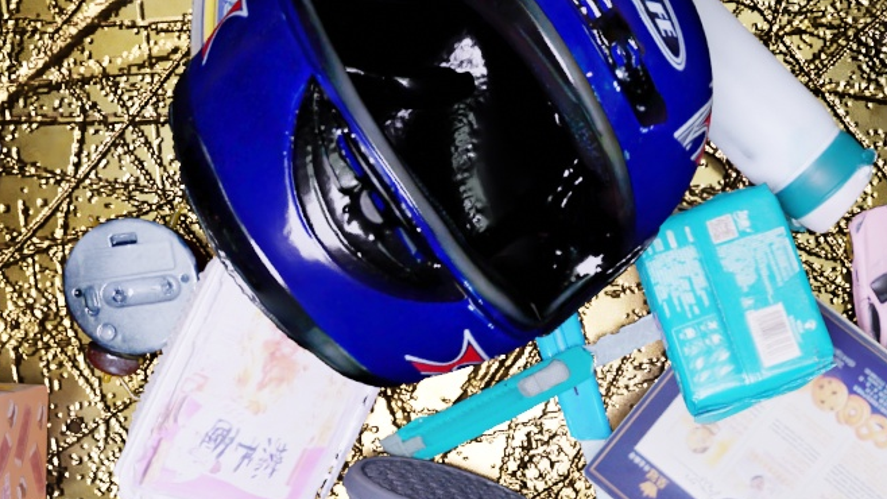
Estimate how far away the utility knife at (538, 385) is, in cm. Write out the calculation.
Opposite edges: (425, 458), (651, 314)
Actual size across the line of sight ≈ 17.2 cm
Size in the image = √((651 - 425)² + (458 - 314)²) = 268 px
Focal length ≈ 1240 px
Distance from the camera = focal length · actual size / size in the image = 1240 · 17.2 / 268 = 79.6 cm
